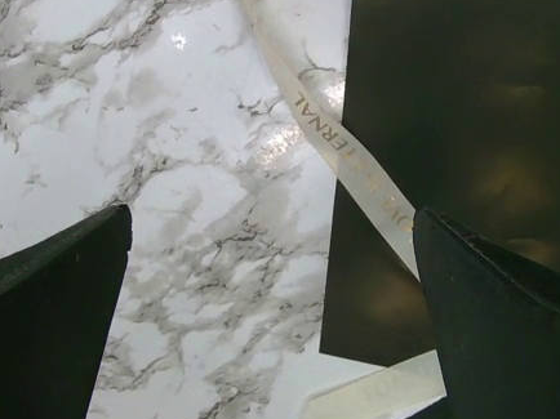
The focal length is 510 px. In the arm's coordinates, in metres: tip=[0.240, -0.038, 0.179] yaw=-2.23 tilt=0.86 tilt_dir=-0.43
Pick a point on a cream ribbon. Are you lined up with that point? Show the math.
Cream ribbon: pixel (409, 383)
Where the gripper would land if lowered vertically: (349, 172)
Offset right in the image ≈ 0.037 m
Offset up in the image ≈ -0.132 m
Image right, in the arm's axes = (cos(yaw), sin(yaw)) = (cos(-2.23), sin(-2.23)) = (-0.612, -0.790)
Image up, in the arm's axes = (-sin(yaw), cos(yaw)) = (0.790, -0.612)
Move = offset right × image right + offset up × image up = 0.037 × (-0.612, -0.790) + (-0.132) × (0.790, -0.612) = (-0.127, 0.052) m
New position = tip + move = (0.240, -0.038) + (-0.127, 0.052) = (0.113, 0.014) m
Length of the move = √((-0.127)² + 0.052²) = 0.137 m
Lined up (within 0.02 m)? 0.137 ≥ 0.02, so no
